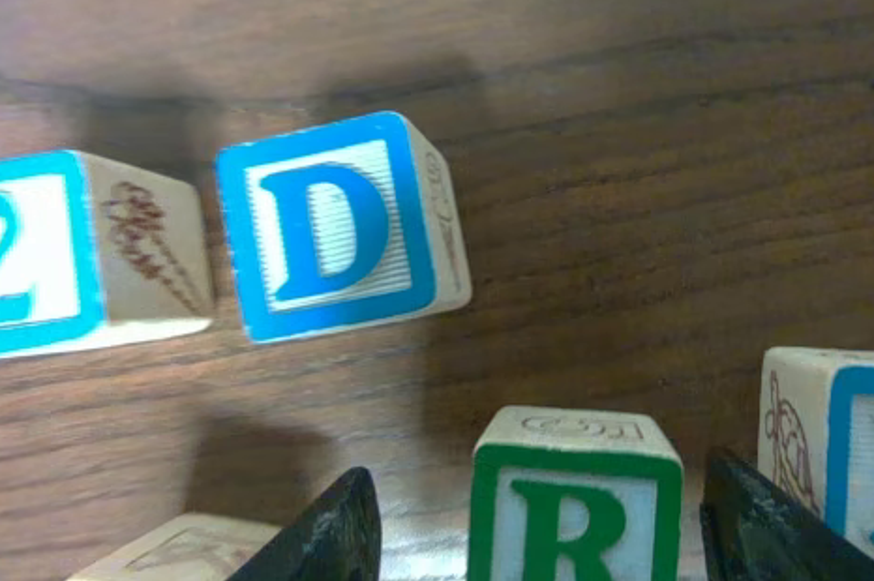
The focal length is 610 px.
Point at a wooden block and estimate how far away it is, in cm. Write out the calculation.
Pixel: (70, 268)
Edges: (54, 152), (73, 350)
Apparent size = sqrt((73 - 54)^2 + (350 - 152)^2) = 199 px
Physical size: about 3.1 cm
Depth = focal length * physical size / apparent size = 610 * 3.1 / 199 = 9.5 cm
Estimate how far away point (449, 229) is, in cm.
10.6
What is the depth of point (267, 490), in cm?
12.1
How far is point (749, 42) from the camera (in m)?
0.116
